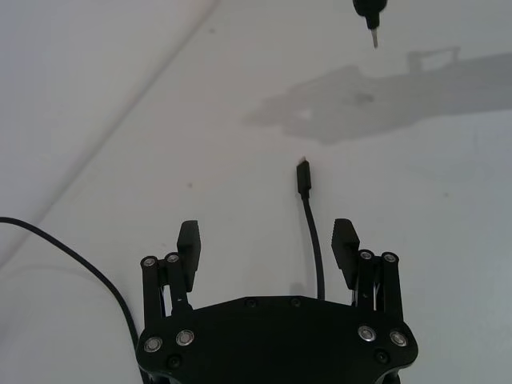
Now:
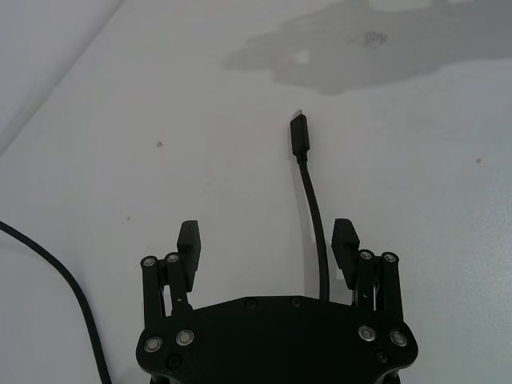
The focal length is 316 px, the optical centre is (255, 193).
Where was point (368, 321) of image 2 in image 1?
on the gripper
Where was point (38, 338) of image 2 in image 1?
[90, 341]
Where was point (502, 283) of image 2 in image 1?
[468, 296]
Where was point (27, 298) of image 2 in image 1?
[81, 309]
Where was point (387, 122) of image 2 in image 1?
[375, 166]
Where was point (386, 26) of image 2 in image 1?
[375, 88]
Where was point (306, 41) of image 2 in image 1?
[311, 101]
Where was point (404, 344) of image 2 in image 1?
on the gripper
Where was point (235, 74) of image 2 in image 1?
[252, 128]
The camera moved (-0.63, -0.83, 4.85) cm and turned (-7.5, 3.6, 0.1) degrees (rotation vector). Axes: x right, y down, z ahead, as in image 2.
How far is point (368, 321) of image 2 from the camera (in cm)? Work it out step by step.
Same point in image 1: it moves with the camera, so can't triangulate
Depth by eye ≈ 11.0 cm
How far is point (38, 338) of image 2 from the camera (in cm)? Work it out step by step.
Same point in image 1: (90, 341)
Lens distortion: small
With the camera's turn undone = (90, 341) rotated by (7.5, -3.6, -0.1) degrees = (73, 298)
Parallax in y = 298 - 338 = -40 px
Pixels from centre = 298 - 193 = 105 px
Depth = (focal length · move down - pixels from centre · move ahead) / parallax = (316 · (-0.83) - 105 · 4.85) / (-40) = (-262.28 - 509.25) / (-40) = -771.53 / (-40) = 19.3 cm
